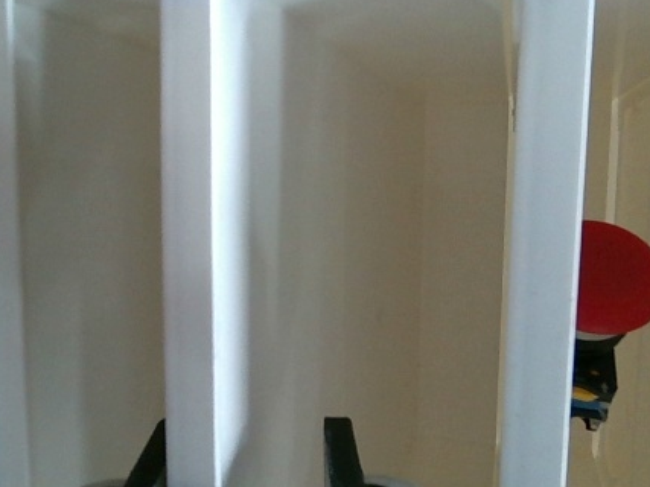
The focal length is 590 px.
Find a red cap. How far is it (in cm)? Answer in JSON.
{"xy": [621, 274], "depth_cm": 15.7}
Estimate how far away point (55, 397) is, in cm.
16.9
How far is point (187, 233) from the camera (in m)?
0.11
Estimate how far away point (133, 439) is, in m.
0.20
